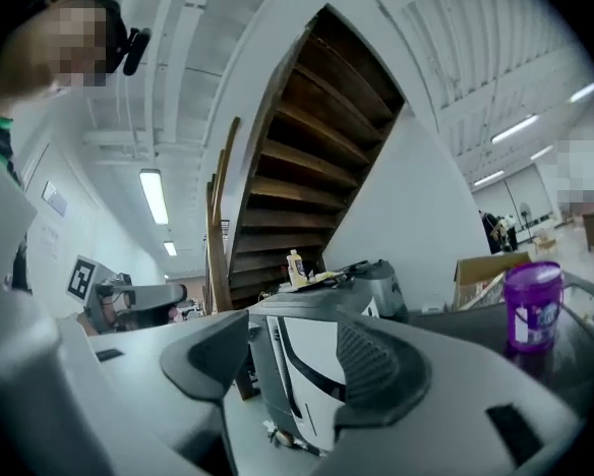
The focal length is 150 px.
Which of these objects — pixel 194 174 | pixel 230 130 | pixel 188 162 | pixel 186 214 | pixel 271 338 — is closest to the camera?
pixel 271 338

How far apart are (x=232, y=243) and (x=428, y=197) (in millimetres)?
1800

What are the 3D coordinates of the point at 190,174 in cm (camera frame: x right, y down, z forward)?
(-134.8, -81.6, 163.7)

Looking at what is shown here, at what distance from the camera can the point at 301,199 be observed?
1303mm

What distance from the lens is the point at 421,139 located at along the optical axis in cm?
110.9

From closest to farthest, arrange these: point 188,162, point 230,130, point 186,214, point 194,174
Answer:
1. point 230,130
2. point 188,162
3. point 194,174
4. point 186,214

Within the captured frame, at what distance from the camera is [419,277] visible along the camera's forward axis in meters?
1.21

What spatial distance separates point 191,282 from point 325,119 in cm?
761.3

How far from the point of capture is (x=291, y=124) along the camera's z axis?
88.6cm

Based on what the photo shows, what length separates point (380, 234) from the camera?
149.6 centimetres

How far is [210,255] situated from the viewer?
1403 millimetres

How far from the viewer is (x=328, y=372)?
46.4 cm

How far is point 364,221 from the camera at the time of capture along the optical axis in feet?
5.34

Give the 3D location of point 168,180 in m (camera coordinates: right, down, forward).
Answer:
(-1.661, -0.753, 1.565)

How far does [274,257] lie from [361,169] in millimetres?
1412

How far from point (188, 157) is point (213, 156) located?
0.44 metres

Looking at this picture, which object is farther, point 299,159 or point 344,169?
point 344,169

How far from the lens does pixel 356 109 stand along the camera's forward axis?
3.433ft

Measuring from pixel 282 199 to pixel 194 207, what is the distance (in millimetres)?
1947

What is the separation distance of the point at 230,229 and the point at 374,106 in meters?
1.74

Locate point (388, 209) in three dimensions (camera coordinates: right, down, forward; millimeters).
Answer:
(927, -296, 1428)

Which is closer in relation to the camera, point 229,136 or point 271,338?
point 271,338

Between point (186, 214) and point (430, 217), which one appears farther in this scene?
point (186, 214)
